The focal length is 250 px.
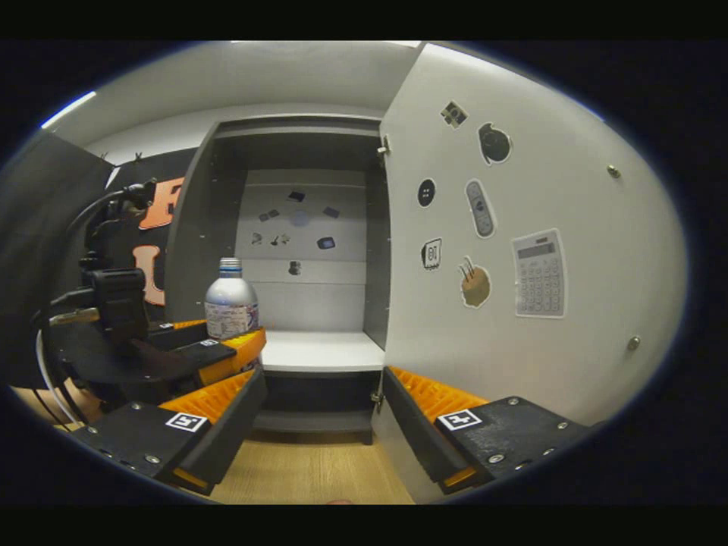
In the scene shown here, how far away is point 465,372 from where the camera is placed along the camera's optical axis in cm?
18.5

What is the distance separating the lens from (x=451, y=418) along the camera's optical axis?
0.073 meters

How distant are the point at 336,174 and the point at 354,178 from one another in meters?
0.062

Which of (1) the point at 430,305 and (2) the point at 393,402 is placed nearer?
(2) the point at 393,402

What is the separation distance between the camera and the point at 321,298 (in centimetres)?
66.6

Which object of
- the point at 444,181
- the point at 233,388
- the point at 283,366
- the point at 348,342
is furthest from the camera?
the point at 348,342

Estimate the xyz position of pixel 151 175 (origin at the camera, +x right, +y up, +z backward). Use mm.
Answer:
(-895, 510, -655)

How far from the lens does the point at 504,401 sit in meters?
0.077

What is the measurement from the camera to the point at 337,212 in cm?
71.0

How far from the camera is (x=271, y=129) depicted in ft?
1.447

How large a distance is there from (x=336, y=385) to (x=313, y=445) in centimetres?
24.7

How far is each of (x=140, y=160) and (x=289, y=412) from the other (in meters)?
1.329

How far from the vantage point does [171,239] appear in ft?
0.956

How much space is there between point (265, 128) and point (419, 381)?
2.004 feet

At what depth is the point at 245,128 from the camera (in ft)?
1.388

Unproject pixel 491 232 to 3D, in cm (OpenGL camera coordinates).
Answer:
(10.2, 3.6, -16.9)

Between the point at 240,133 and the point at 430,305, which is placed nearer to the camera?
the point at 430,305

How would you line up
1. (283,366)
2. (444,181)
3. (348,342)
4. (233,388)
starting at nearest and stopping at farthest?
(233,388), (444,181), (283,366), (348,342)

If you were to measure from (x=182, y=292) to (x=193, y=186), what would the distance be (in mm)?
222

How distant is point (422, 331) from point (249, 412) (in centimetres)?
22.4

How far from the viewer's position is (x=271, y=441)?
0.393 metres

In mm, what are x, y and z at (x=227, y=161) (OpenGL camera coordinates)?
(-325, 326, -471)

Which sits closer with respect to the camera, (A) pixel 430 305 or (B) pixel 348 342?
(A) pixel 430 305
